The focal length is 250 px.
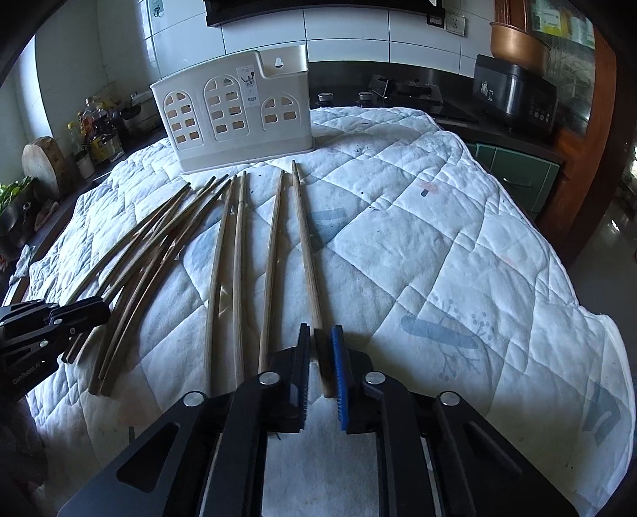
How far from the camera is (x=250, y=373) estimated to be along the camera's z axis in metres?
0.12

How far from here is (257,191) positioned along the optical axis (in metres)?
0.23

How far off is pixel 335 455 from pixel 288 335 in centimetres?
7.0

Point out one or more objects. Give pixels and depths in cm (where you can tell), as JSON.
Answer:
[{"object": "stove", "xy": [402, 93], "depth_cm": 57.4}, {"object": "rice cooker", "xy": [513, 100]}]

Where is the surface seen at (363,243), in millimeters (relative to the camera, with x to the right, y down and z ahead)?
(33, -19, 172)

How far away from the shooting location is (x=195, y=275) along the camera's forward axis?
0.17 m

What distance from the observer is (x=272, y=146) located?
0.886 feet

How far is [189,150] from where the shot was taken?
26.3 centimetres

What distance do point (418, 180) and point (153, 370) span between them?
0.911 ft

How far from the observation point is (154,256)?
17.5 cm

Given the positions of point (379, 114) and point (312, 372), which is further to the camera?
point (379, 114)

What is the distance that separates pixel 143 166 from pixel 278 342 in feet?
1.52

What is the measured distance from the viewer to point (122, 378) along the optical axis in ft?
0.37

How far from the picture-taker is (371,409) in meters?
0.07

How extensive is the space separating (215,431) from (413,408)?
0.06 metres

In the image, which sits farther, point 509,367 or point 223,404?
point 509,367

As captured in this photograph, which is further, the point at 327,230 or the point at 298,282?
the point at 327,230

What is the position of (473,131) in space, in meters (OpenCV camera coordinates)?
(0.392, -0.349, 0.447)
